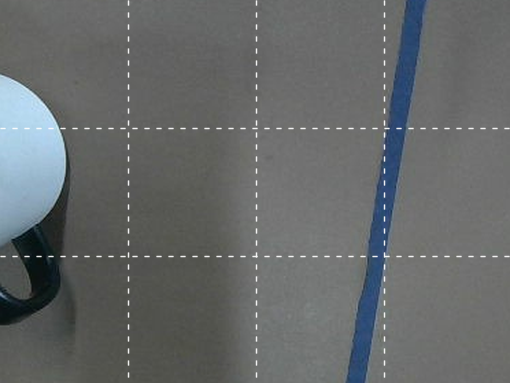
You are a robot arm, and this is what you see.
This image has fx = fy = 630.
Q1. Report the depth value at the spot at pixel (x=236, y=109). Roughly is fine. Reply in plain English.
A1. Somewhere near 32 cm.

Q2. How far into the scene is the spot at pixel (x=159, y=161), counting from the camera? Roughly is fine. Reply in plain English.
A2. About 33 cm from the camera.

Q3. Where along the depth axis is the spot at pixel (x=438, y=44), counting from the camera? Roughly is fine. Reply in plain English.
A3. Looks like 30 cm.

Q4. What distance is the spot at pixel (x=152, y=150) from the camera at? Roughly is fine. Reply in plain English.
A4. I'd say 33 cm.

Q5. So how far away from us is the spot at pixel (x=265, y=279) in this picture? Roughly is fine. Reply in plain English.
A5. Looks like 33 cm.

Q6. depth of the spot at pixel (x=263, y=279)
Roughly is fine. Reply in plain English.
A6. Close to 33 cm.

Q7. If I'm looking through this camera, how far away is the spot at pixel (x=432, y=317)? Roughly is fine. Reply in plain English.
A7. It's 33 cm away.

